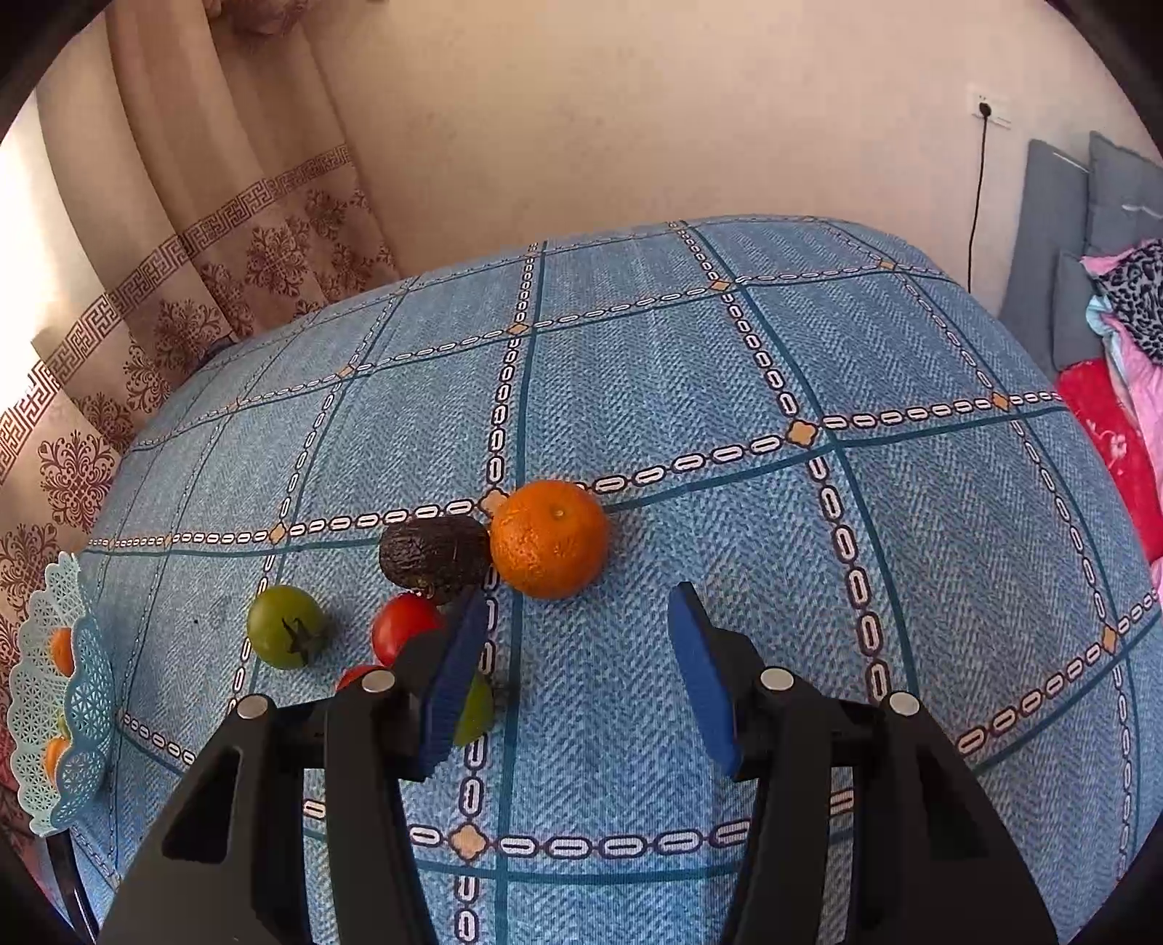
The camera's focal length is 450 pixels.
Input: For a robot that picked up the orange at (551, 533), which way would it carry it to reach the green tomato at (284, 618), left or right in the frame?
Output: left
Input: Looking at the gripper camera image, is the orange at (551, 533) narrower than 90 mm? Yes or no?
Output: Yes.
Input: Express, in the camera's frame, the shift needed to bring the dark wrinkled fruit at (442, 556) to the location of the orange at (551, 533): left/right, up/down, forward/back. [mm] No need to be exact.
Output: 34 to the right, then 8 up, then 1 back
